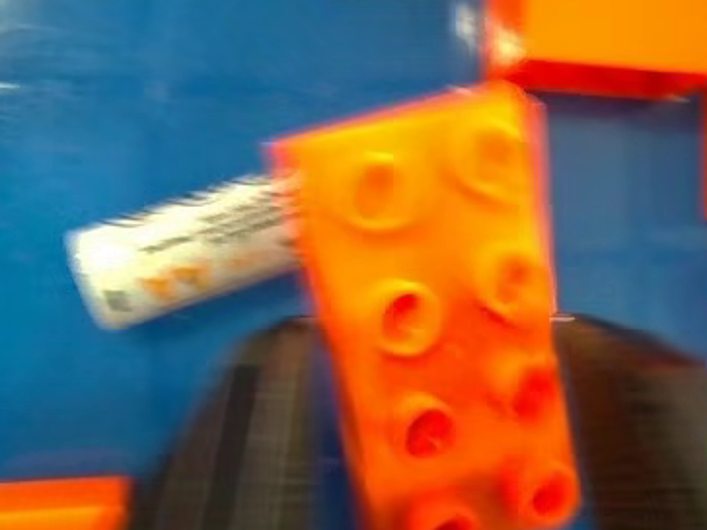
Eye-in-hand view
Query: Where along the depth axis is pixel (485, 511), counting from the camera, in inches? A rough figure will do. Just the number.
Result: 4
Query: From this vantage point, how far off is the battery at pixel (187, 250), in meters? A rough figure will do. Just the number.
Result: 0.12
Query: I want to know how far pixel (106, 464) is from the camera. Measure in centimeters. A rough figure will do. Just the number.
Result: 12
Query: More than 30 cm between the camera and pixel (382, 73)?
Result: no
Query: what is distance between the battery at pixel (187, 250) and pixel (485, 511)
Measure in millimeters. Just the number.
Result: 57
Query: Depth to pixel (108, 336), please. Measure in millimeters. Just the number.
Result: 124
